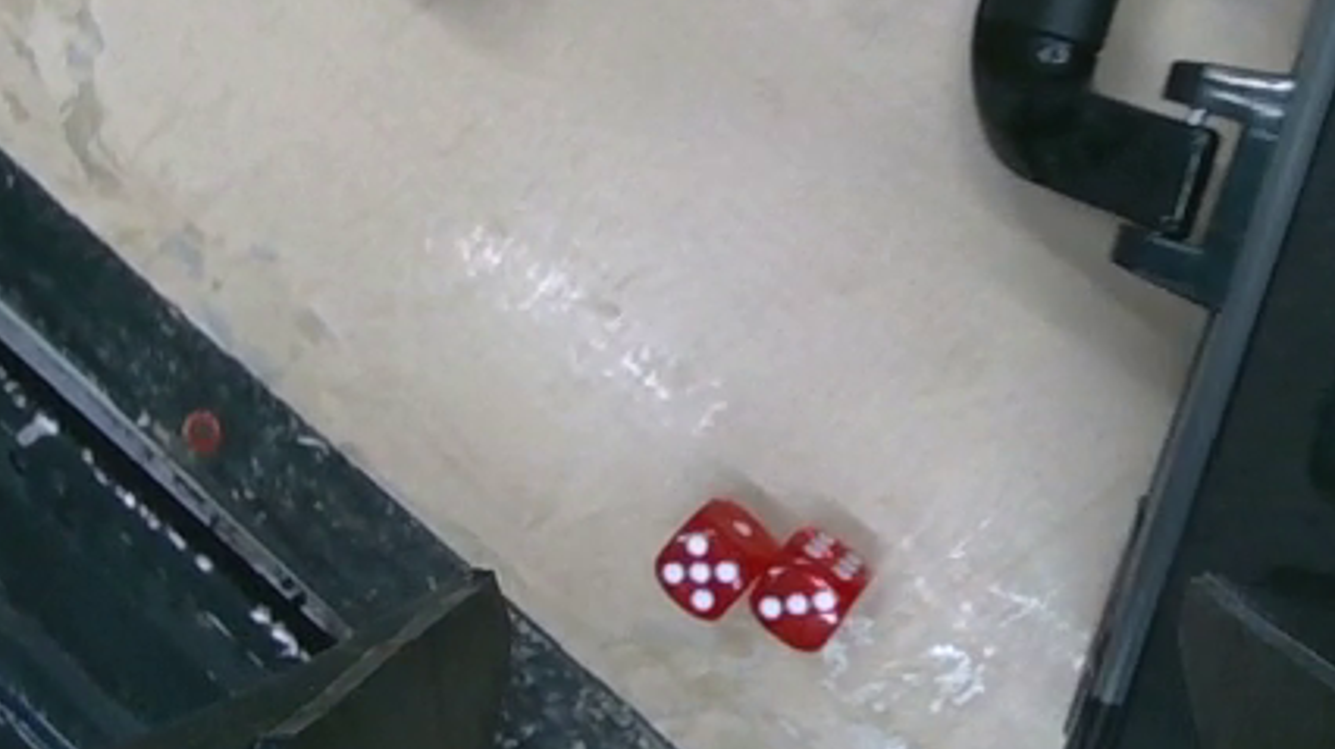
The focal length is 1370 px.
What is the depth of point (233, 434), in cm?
32.5
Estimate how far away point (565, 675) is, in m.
0.294
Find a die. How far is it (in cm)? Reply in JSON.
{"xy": [716, 559], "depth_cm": 26.3}
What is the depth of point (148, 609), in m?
0.310
